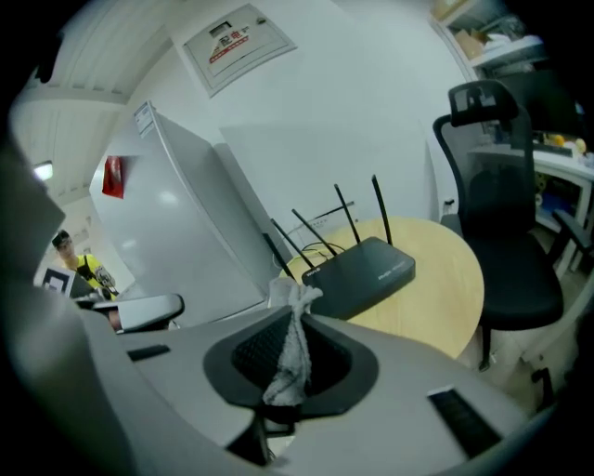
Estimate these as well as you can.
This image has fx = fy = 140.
Seen from the camera, the cloth located at (293, 350) lies at a depth of 92 mm.
A straight line from the cloth located at (293, 350) to the spot at (400, 300) would be 265 mm long.
Along the camera's viewing axis, the spot at (227, 141) is 560 mm out.
